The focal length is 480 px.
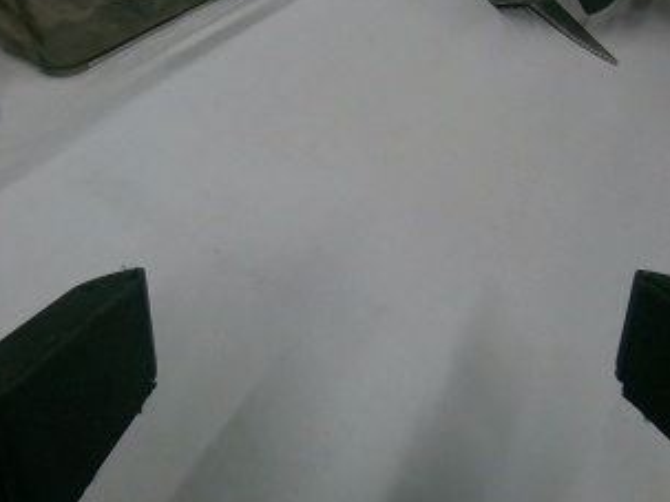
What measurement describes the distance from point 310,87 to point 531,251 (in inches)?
4.67

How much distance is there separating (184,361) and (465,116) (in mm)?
161

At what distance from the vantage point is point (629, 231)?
0.184 m

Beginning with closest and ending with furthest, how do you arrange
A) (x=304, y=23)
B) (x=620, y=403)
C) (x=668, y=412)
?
(x=668, y=412) → (x=620, y=403) → (x=304, y=23)

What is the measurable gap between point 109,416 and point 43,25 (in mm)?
173

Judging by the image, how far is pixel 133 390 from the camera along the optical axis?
0.082 meters

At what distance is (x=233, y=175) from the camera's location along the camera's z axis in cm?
17.5

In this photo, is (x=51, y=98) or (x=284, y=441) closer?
(x=284, y=441)

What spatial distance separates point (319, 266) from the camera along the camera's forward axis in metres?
0.155

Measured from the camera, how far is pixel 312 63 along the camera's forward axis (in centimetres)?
22.9

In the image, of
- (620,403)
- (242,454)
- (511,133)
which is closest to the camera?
(242,454)

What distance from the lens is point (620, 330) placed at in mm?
153

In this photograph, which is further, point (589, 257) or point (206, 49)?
point (206, 49)

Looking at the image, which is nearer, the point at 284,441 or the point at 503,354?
the point at 284,441

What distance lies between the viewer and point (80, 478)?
0.069m

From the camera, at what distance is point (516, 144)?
8.21 inches

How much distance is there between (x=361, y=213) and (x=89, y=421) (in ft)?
0.386

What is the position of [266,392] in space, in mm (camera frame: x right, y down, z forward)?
(-18, 38, 127)

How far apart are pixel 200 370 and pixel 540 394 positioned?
96 mm

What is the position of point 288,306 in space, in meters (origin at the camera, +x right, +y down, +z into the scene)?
(-0.014, 0.017, 0.145)

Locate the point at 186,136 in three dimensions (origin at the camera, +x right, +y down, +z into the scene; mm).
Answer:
(-57, -44, 186)

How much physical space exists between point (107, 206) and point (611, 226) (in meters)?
0.184

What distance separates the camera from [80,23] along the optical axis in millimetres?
191
